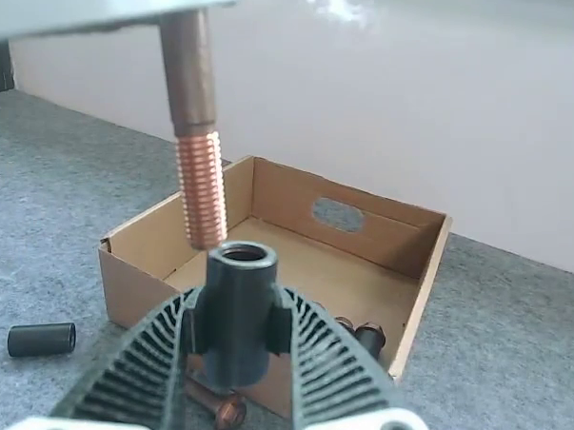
Looking at this photo, what's the depth of the spare sleeve at pixel (41,340), in mm?
254
How far off is the black sleeve at pixel (237,275) from whoever took this picture, in mm?
106
Give the depth of pixel (33,310) relative to the camera. Measure in mm.
292
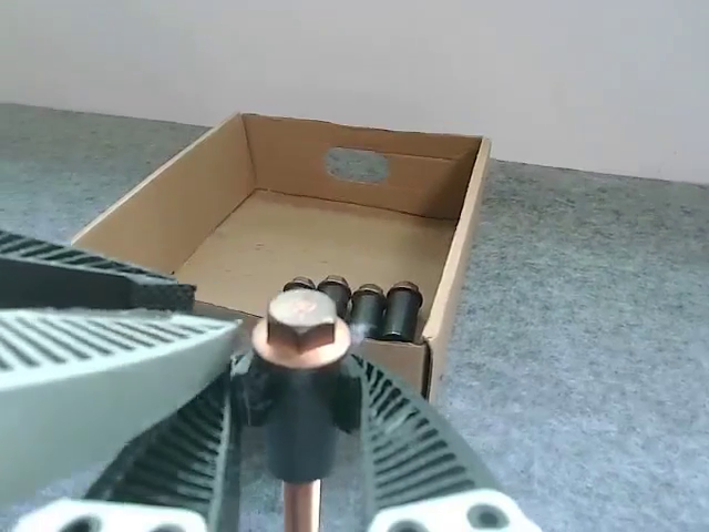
Looking at this photo, what's the depth of the sleeve at pixel (300,433), in mm?
112
How far off is pixel (538,52) from whoever took this picture, in mm?
380
Give the depth of pixel (559,295) relative to the camera. Measure in mm.
313
